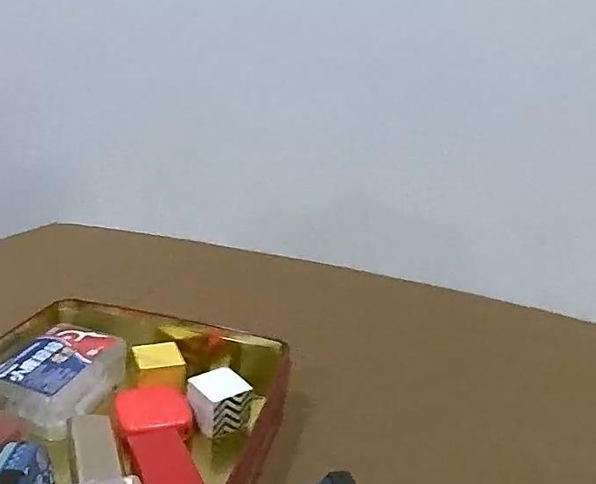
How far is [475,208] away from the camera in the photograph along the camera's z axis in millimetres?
592

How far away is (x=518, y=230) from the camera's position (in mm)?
584

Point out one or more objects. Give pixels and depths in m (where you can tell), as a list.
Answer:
- table [533, 445]: 0.349 m
- blue-labelled clear box [54, 376]
- black-and-white cube [222, 401]: 0.312 m

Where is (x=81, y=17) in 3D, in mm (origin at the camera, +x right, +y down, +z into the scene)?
(-270, -315, 642)

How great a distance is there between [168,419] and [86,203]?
50.2 cm

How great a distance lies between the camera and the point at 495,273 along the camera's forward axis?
60.5 centimetres

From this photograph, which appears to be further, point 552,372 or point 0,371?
point 552,372

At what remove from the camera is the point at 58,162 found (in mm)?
716

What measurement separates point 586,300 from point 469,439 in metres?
0.332

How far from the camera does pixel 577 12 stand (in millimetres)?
496

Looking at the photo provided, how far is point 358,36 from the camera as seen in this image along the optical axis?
57.3cm

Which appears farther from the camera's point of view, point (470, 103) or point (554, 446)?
point (470, 103)

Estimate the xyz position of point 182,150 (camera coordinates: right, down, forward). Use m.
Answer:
(-0.142, -0.117, 0.665)

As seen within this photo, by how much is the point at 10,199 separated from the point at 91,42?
0.289m

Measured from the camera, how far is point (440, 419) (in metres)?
0.370

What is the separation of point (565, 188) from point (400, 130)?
20.0 cm

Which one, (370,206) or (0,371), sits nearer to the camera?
(0,371)

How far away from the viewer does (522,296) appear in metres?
0.602
